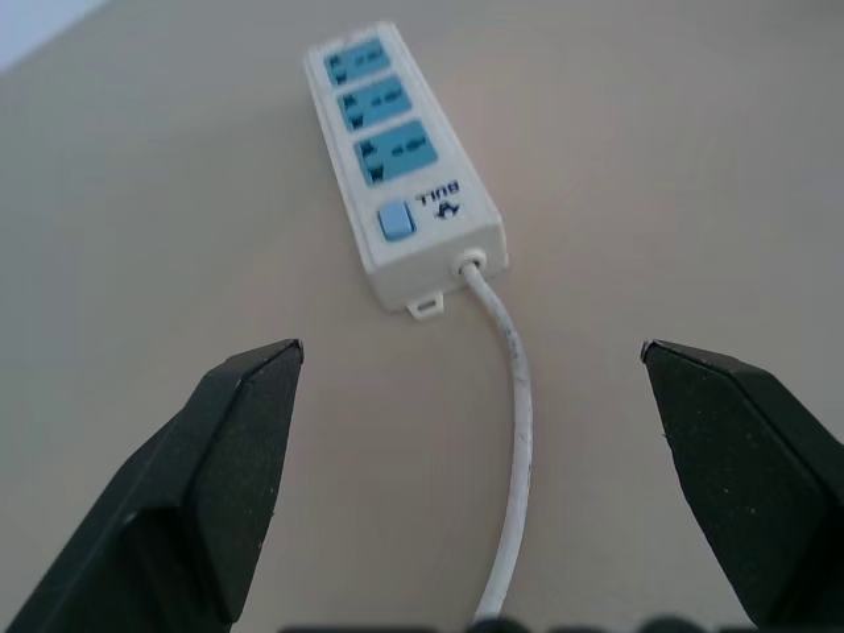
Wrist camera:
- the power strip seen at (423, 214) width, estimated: 0.05 m.
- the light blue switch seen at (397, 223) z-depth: 0.19 m.
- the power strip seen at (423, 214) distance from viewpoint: 0.20 m.
